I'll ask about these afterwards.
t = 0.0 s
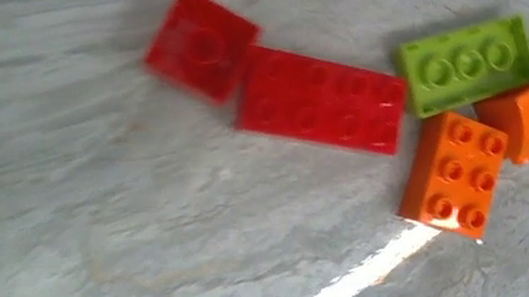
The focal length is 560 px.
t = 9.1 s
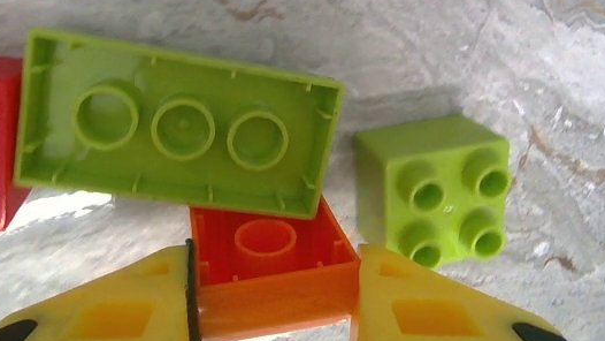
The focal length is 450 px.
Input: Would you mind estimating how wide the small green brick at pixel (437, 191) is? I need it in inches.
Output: 1.4 in
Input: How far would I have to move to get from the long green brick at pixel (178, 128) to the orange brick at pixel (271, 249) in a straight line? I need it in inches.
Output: 1.2 in
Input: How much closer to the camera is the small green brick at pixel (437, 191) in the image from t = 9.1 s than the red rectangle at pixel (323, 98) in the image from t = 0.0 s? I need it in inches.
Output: 4.3 in
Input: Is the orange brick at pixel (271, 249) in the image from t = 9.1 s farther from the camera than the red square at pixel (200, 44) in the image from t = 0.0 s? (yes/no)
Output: no
